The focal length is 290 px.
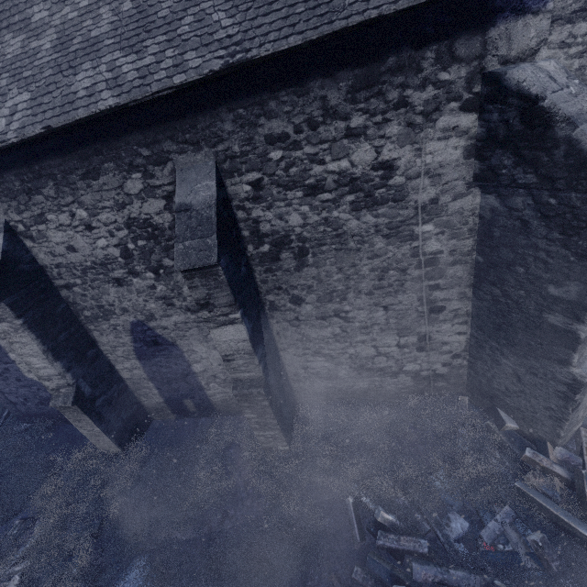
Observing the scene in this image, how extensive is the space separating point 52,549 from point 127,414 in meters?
2.65

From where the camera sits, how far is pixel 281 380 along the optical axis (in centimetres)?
626

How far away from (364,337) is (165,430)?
5991 millimetres

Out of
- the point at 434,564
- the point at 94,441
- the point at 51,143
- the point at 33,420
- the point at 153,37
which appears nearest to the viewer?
the point at 153,37

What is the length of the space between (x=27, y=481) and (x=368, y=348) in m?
8.86

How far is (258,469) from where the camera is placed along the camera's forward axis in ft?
20.5

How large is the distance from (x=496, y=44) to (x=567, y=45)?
3185mm

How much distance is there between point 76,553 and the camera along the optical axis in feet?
17.8

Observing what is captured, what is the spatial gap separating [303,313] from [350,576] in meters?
4.25

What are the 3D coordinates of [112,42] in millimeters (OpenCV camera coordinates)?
(-2419, -3350, 3920)

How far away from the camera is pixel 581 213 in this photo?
129 inches

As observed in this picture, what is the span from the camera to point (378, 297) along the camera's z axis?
17.6 ft

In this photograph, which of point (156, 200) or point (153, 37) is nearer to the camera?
point (153, 37)

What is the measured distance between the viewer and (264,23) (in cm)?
333

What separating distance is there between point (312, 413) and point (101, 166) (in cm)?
631

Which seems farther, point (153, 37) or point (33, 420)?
point (33, 420)

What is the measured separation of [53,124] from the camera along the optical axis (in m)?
3.99

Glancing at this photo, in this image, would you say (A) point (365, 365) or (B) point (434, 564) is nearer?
(B) point (434, 564)

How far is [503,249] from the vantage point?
13.9 ft

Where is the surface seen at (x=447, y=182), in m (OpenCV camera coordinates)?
(2.21, -1.59, 4.23)

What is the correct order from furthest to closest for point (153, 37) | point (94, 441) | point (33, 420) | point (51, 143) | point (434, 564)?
point (33, 420) > point (94, 441) > point (51, 143) > point (434, 564) > point (153, 37)

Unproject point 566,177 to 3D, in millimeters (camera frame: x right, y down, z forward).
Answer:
(3012, -1281, 3240)

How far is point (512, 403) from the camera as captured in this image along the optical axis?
533cm
